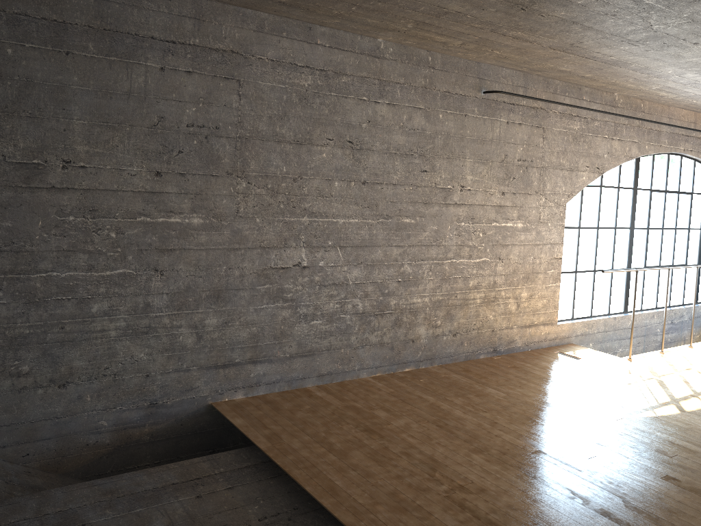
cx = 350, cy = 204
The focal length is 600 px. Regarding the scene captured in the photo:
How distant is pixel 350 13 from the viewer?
3.78 m

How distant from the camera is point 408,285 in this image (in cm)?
473

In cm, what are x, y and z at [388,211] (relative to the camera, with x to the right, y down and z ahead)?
(29, 5, 457)

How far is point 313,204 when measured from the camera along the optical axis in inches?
165

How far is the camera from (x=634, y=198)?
654 cm

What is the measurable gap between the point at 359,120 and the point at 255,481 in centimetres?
246

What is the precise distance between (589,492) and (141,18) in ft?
11.4

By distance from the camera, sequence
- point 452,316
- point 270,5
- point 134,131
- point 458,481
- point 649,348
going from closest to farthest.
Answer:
point 458,481, point 134,131, point 270,5, point 452,316, point 649,348

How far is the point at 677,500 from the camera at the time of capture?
2976 mm

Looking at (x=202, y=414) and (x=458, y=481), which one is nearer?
(x=458, y=481)

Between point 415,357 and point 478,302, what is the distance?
0.78 meters

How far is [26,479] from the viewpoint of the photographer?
3120mm

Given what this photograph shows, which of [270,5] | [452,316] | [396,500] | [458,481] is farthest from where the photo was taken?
[452,316]

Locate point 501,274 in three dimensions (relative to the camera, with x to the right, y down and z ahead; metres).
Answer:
(1.33, 0.62, 5.33)

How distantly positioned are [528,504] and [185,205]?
8.09 ft

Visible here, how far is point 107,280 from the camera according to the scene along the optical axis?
3456 mm

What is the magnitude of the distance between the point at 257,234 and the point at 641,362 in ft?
12.3

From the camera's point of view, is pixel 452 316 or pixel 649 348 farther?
pixel 649 348

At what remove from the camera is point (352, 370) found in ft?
14.7

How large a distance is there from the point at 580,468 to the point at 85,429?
2.75m

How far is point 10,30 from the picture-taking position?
10.2 ft

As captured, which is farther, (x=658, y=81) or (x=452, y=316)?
(x=658, y=81)

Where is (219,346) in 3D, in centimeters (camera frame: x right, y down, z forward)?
(-84, 91, 387)
